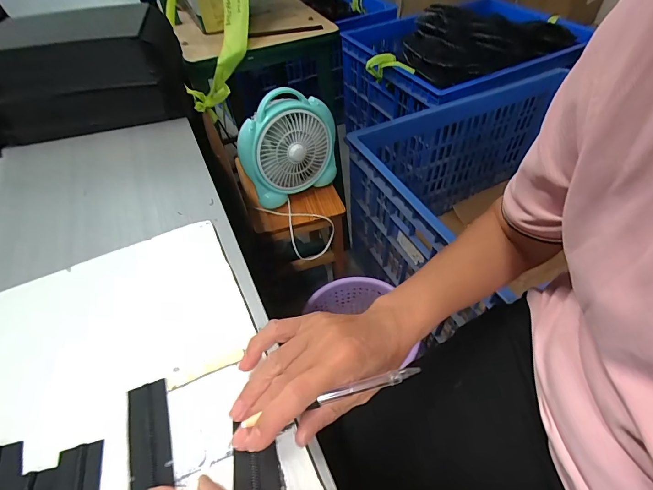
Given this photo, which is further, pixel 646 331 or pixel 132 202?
pixel 132 202

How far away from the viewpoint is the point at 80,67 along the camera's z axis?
19.41 inches

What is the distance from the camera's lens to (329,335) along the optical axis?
271 millimetres

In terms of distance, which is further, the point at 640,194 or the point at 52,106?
the point at 52,106

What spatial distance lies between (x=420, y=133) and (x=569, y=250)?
0.90 m

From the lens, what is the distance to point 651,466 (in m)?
0.24

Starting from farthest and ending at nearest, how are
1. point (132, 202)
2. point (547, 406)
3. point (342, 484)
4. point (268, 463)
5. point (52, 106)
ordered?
point (52, 106)
point (132, 202)
point (342, 484)
point (547, 406)
point (268, 463)

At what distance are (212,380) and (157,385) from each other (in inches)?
1.77

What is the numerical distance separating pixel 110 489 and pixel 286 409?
0.14 m

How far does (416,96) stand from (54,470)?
1254mm

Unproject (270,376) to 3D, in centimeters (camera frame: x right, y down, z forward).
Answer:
(-4.2, 9.8, 27.0)

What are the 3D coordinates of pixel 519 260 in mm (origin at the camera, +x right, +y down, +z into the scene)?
(219, 18, 408)

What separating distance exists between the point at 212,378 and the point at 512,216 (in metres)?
0.30

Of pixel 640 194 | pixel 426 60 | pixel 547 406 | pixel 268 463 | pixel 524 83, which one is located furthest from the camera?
pixel 426 60

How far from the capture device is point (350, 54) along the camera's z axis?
152.2 centimetres

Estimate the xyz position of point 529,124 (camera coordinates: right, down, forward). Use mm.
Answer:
(686, -407, 1222)

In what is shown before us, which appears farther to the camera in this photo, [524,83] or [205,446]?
[524,83]

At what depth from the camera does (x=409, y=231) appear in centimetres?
87.5

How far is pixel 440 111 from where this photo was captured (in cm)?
103.5

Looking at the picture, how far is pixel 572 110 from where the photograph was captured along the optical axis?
0.24m

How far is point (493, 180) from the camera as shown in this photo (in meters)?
1.35

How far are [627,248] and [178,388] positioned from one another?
1.101 feet

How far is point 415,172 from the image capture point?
1.19 m
